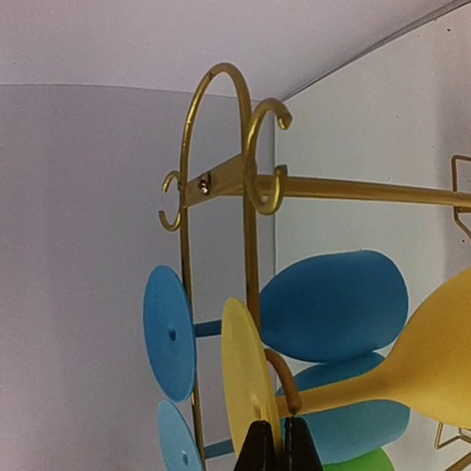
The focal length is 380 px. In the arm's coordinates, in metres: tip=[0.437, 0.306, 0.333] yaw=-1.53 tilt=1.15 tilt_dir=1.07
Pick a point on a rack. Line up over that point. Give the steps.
Rack: pixel (236, 177)
Spot straight below the gripper: (420, 395)
Error right in the image ≈ -0.041 m
Error up in the image ≈ 0.078 m
Image right, in the arm's axes = (cos(yaw), sin(yaw)) = (cos(-1.53), sin(-1.53)) = (0.041, -0.999)
Image up, in the arm's axes = (-sin(yaw), cos(yaw)) = (0.999, 0.041)
Move = error right × image right + error up × image up = -0.041 × (0.041, -0.999) + 0.078 × (0.999, 0.041) = (0.076, 0.044) m
New position = tip + move = (0.437, 0.306) + (0.076, 0.044) = (0.513, 0.350) m
Length of the move = √(0.076² + 0.044²) = 0.088 m
Lined up before moving (within 0.02 m)? 0.088 ≥ 0.02, so no
